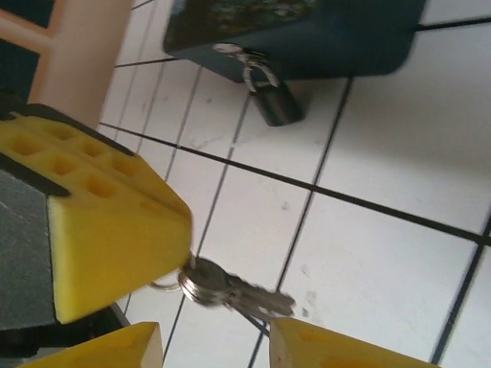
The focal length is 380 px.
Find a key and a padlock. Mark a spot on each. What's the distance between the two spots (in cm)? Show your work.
Key: pixel (236, 291), depth ≈ 11.2 cm
Padlock: pixel (273, 102), depth ≈ 25.7 cm
Gap in the image plane ≈ 10.0 cm
Depth gap = 25.7 - 11.2 = 14.5 cm
Straight-line distance = sqrt(gap in the image plane^2 + depth gap^2) = sqrt(10.0^2 + 14.5^2) = 17.6 cm
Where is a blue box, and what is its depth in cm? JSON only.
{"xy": [321, 23], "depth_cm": 17.4}
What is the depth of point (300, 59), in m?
0.230
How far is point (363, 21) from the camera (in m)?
0.180
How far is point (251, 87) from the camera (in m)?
0.268
